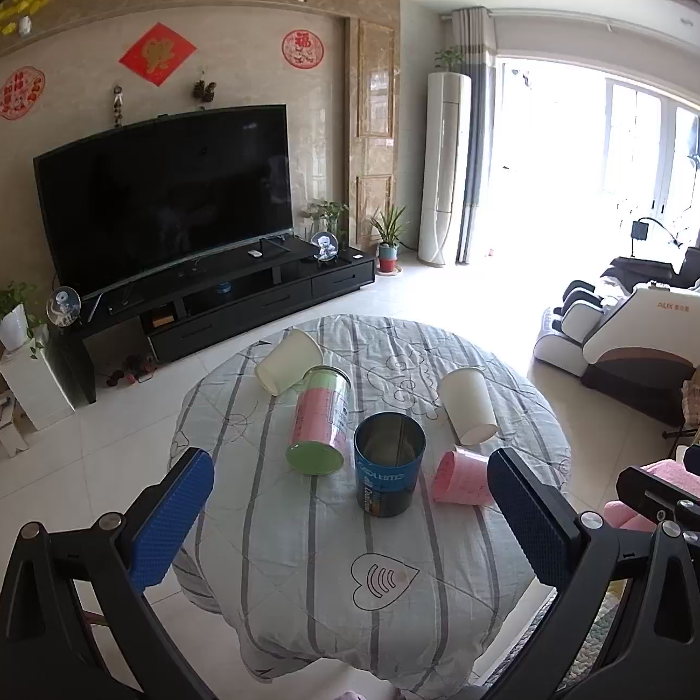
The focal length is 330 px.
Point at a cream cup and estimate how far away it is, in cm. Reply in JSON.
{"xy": [289, 361], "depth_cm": 47.5}
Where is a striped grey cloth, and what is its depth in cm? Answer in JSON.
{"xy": [302, 537], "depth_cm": 31.0}
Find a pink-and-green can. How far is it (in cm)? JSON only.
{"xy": [320, 423], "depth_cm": 36.5}
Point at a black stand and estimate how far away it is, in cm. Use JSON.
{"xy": [225, 301], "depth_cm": 172.4}
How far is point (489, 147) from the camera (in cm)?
225.6
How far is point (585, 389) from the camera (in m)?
1.51
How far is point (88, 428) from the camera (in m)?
1.25
